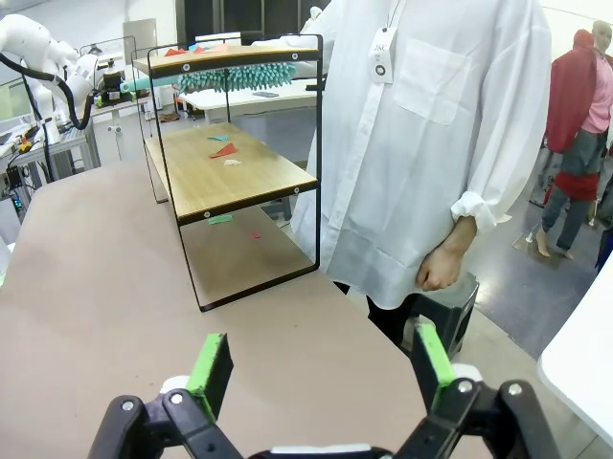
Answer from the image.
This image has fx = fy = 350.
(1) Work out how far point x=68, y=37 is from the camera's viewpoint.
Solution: 392 cm
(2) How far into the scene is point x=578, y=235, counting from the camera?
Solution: 214 cm
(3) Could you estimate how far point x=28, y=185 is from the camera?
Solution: 189 cm
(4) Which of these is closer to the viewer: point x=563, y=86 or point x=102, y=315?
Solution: point x=102, y=315
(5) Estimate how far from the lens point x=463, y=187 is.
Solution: 51 cm
